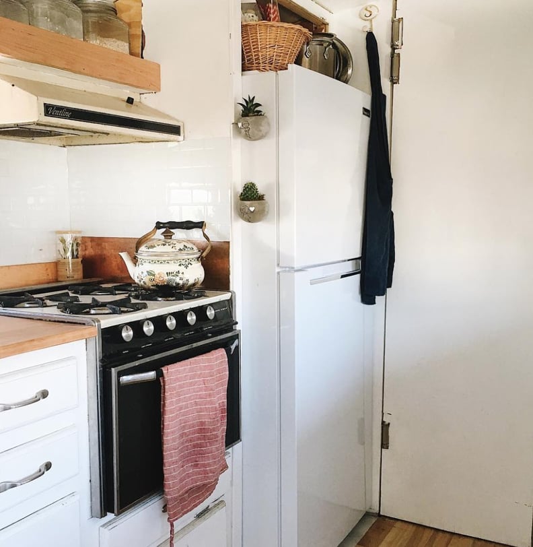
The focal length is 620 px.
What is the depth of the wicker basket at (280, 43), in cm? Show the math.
Endpoints: (241, 37), (311, 37)
True span ≈ 23.7 cm
Span in the image = 311 - 241 = 70 px
Distance = focal length * true span / span in the image = 620 * 23.7 / 70 = 209.9 cm
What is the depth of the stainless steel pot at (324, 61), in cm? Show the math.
Endpoints: (300, 50), (353, 70)
True span ≈ 21.7 cm
Span in the image = sqrt((353 - 300)^2 + (70 - 50)^2) = 57 px
Distance = focal length * true span / span in the image = 620 * 21.7 / 57 = 236.0 cm
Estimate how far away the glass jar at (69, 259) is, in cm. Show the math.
Endpoints: (68, 230), (70, 281)
True span ≈ 19.2 cm
Span in the image = sqrt((70 - 68)^2 + (281 - 230)^2) = 51 px
Distance = focal length * true span / span in the image = 620 * 19.2 / 51 = 233.4 cm
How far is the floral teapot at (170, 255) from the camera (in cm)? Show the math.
Endpoints: (118, 253), (208, 253)
True span ≈ 29.4 cm
Span in the image = 208 - 118 = 90 px
Distance = focal length * true span / span in the image = 620 * 29.4 / 90 = 202.5 cm
